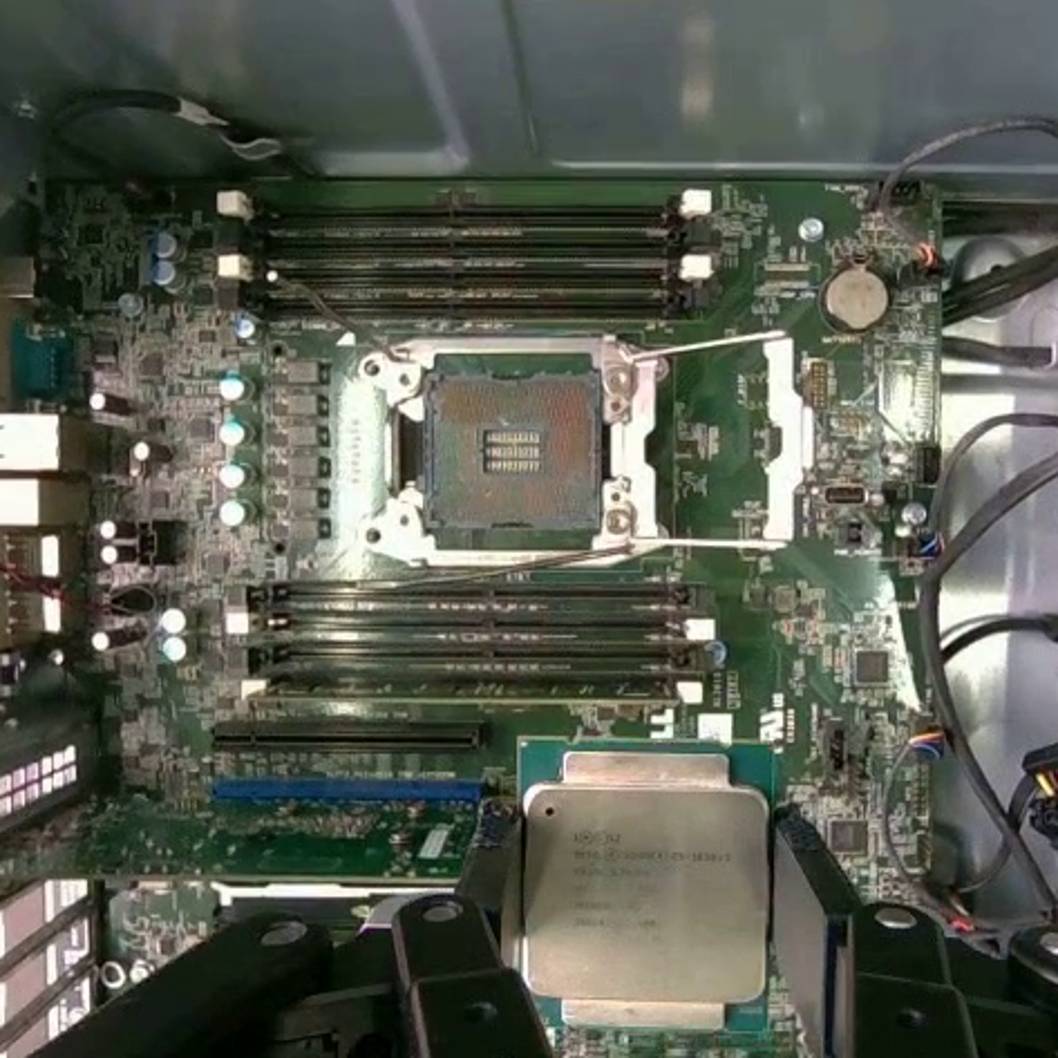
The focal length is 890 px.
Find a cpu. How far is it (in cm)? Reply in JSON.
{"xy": [645, 877], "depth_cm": 15.3}
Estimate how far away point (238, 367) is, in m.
0.299
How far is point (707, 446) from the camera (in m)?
0.299
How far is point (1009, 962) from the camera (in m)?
0.107
